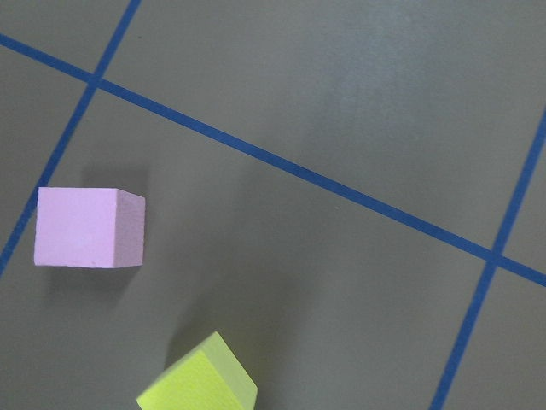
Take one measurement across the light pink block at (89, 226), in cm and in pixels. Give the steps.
Real size ≈ 6.1 cm
Edge pixels: (88, 268), (91, 188)
Size in the image = √((91 − 88)² + (268 − 188)²) = 80 px
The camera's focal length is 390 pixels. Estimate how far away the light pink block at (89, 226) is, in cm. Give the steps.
Depth = focal length × real size ÷ size in the image = 390 × 6.1 ÷ 80 = 29.7 cm
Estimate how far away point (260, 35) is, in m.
0.378
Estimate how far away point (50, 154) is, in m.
0.372
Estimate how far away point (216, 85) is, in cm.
37.4
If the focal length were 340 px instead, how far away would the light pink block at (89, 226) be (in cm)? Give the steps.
Depth = focal length × real size ÷ size in the image = 340 × 6.1 ÷ 80 = 25.9 cm
